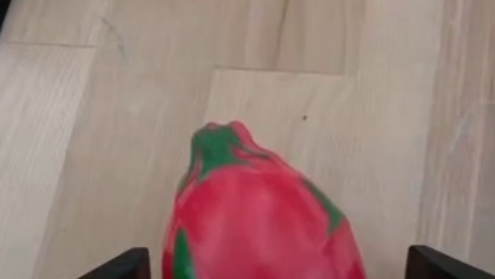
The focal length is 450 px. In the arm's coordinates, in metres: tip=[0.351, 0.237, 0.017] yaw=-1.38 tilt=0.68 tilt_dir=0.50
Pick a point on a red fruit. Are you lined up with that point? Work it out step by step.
Red fruit: at (264, 268)
Spot straight below the gripper: (275, 265)
Gap right in the image ≈ 0.001 m
Gap up in the image ≈ -0.003 m
Image right, in the arm's axes = (cos(yaw), sin(yaw)) = (cos(-1.38), sin(-1.38)) = (0.190, -0.982)
Image up, in the arm's axes = (-sin(yaw), cos(yaw)) = (0.982, 0.190)
Move = gap right · image right + gap up · image up = 0.001 · (0.190, -0.982) + (-0.003) · (0.982, 0.190) = (-0.003, -0.002) m
New position = tip + move = (0.351, 0.237) + (-0.003, -0.002) = (0.348, 0.235) m
Length of the move = √((-0.003)² + (-0.002)²) = 0.004 m
Lined up (within 0.02 m)? 0.004 < 0.02, so yes
